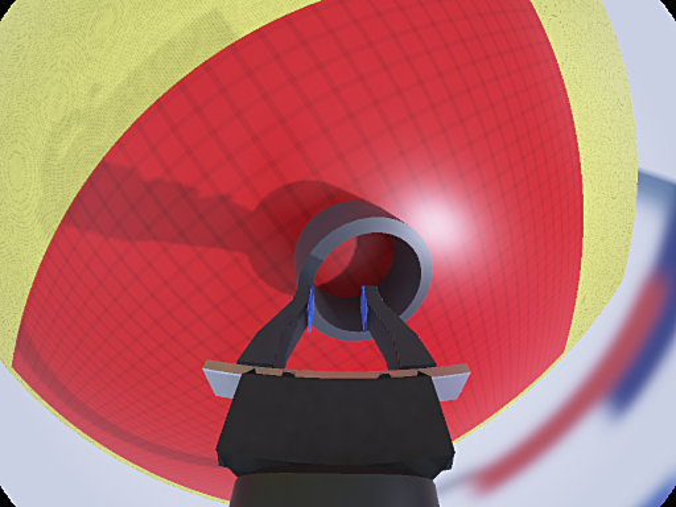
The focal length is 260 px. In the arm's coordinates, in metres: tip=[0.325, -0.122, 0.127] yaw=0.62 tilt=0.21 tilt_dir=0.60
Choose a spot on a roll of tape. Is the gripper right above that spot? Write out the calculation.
Roll of tape: at (394, 287)
Going straight down, the gripper lands at: (323, 258)
Gap right in the picture ~ 0.055 m
Gap up in the picture ~ -0.022 m
Picture right, in the arm's axes = (cos(yaw), sin(yaw)) = (cos(0.62), sin(0.62)) = (0.814, 0.581)
Picture up, in the arm's axes = (-sin(yaw), cos(yaw)) = (-0.581, 0.814)
Move = gap right * picture right + gap up * picture up = 0.055 * (0.814, 0.581) + (-0.022) * (-0.581, 0.814) = (0.058, 0.014) m
New position = tip + move = (0.325, -0.122) + (0.058, 0.014) = (0.383, -0.108) m
Length of the move = sqrt(0.058**2 + 0.014**2) = 0.060 m
Lined up (within 0.02 m)? 0.060 >= 0.02, so no
